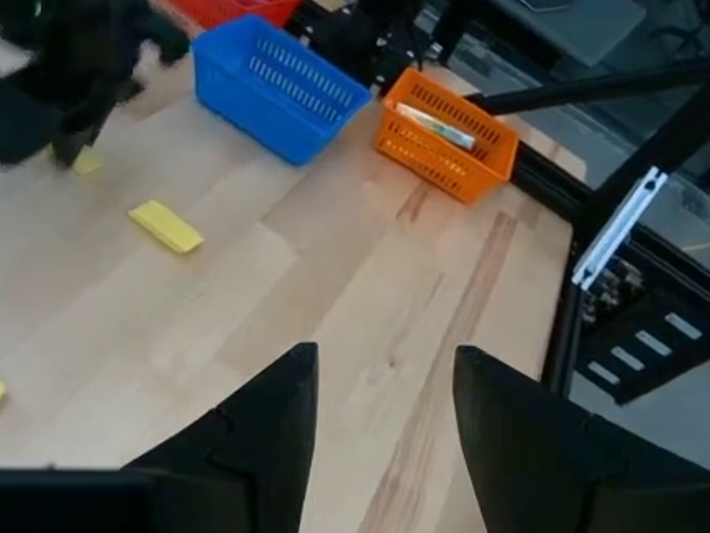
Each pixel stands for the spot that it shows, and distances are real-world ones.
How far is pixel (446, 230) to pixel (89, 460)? Best guess: 398 mm.
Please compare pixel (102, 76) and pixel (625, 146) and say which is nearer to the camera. Pixel (102, 76) sits closer.
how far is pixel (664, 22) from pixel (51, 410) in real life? Approximately 4093 mm.
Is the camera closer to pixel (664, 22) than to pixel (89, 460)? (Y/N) N
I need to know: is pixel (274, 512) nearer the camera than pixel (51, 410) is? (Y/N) Y
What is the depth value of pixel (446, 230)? Looks like 566 mm.
